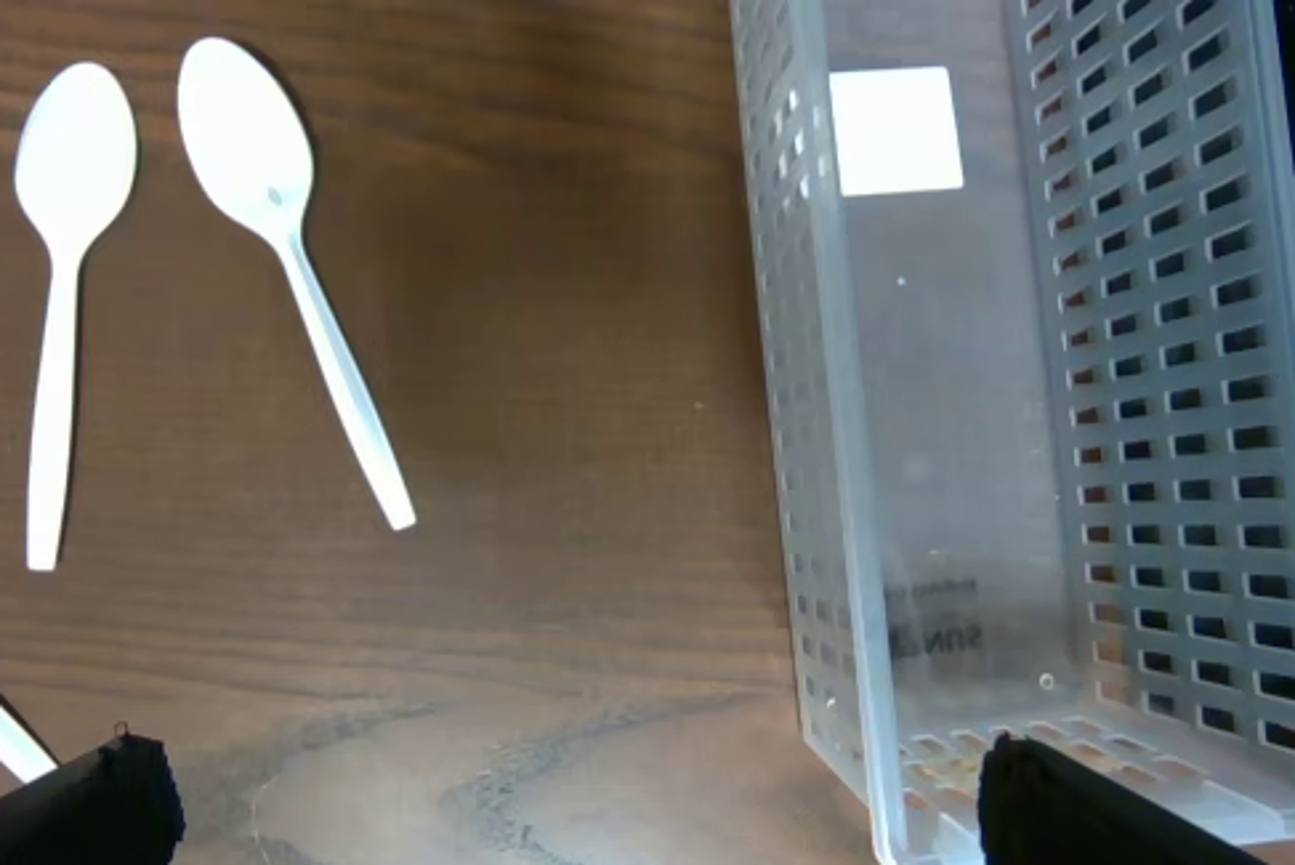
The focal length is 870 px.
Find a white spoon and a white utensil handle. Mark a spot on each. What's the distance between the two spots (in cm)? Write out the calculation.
White spoon: at (245, 134), depth ≈ 28.9 cm
White utensil handle: at (357, 413), depth ≈ 29.1 cm
Offset in the image plane ≈ 10.1 cm
Depth offset = 29.1 - 28.9 = 0.2 cm
Straight-line distance = √(offset in the image plane² + depth offset²) = √(10.1² + 0.2²) = 10.1 cm
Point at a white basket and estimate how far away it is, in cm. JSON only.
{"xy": [1059, 517], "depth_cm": 30.9}
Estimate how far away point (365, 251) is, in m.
0.294
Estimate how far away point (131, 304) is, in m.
0.286
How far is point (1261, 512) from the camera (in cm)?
22.8
